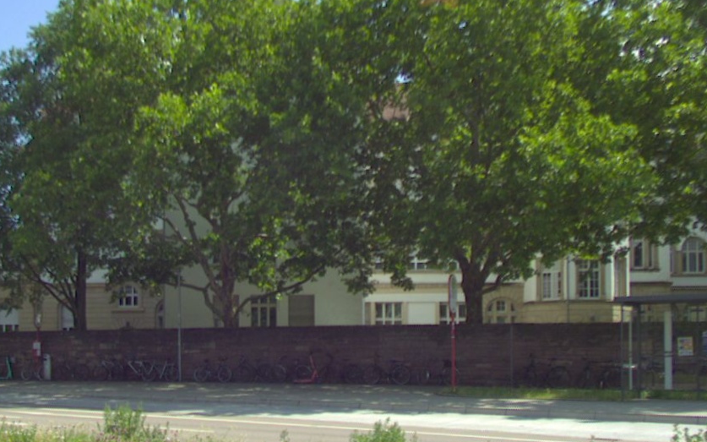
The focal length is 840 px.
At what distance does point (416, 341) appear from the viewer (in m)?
31.7

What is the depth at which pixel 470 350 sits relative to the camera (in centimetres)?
3114

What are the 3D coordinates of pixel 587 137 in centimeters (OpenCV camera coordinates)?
(613, -208, 2457)

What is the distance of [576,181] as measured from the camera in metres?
24.4

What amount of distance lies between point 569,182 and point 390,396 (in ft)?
25.4

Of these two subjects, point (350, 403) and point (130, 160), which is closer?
point (350, 403)

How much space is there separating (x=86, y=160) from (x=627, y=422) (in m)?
20.5

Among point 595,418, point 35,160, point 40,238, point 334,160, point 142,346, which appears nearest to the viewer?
point 595,418

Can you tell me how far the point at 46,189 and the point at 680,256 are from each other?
1949 inches

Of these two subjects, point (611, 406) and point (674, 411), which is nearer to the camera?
point (674, 411)

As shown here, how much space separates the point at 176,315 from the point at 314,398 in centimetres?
2016

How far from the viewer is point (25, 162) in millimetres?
33619

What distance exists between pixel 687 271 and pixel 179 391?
48.3 meters

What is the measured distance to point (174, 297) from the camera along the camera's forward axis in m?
43.9

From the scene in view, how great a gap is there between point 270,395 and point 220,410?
3582 millimetres

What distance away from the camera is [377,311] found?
6411 centimetres

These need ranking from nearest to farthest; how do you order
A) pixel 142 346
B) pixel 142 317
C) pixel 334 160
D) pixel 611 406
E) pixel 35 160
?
pixel 611 406
pixel 334 160
pixel 35 160
pixel 142 346
pixel 142 317

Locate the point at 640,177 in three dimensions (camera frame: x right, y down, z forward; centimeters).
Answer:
(745, -103, 2436)

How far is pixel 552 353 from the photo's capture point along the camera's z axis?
3059 cm

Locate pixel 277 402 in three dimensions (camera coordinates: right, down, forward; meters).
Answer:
(-2.15, 5.04, 23.83)

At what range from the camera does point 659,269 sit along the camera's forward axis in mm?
62585

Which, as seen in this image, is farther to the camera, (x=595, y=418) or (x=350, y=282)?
(x=350, y=282)

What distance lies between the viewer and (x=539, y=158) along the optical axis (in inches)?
956
